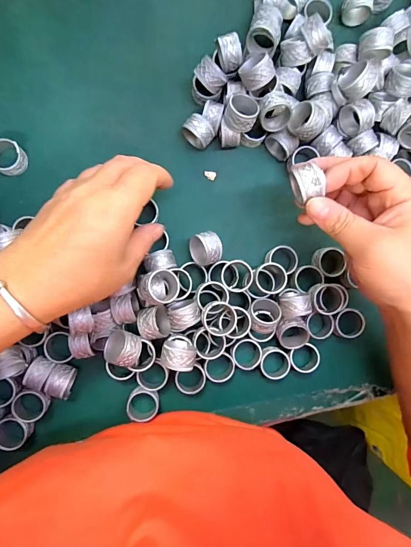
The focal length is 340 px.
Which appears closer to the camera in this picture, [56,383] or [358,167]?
[358,167]

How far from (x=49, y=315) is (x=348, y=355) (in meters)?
0.27

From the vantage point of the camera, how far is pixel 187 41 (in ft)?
1.04

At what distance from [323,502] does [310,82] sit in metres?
0.33

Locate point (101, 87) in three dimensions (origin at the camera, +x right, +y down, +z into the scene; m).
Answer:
(-0.095, -0.170, 0.310)

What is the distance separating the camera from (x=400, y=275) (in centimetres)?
22.1

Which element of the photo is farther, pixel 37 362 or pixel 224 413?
pixel 224 413

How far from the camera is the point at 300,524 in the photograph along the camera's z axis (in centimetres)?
18.0

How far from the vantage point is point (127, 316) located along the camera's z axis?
0.27 metres

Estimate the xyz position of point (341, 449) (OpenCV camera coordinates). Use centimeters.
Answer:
(14.9, 19.3, 36.7)

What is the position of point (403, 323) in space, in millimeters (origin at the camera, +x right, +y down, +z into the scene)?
(143, 36, 242)

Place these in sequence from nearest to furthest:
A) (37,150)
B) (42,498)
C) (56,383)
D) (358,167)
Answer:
(42,498) → (358,167) → (56,383) → (37,150)

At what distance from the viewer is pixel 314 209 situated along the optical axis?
0.23 metres

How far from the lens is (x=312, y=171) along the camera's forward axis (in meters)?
0.23

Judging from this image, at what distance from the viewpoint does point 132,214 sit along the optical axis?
21.2cm

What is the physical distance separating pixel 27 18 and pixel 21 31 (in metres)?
0.01

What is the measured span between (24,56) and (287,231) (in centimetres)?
28.5

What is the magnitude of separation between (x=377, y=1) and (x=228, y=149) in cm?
20.1

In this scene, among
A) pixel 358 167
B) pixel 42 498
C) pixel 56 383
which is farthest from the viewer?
pixel 56 383

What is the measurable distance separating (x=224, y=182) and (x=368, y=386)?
0.24 m

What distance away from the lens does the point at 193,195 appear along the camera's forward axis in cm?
31.9

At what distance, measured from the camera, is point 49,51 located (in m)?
0.30
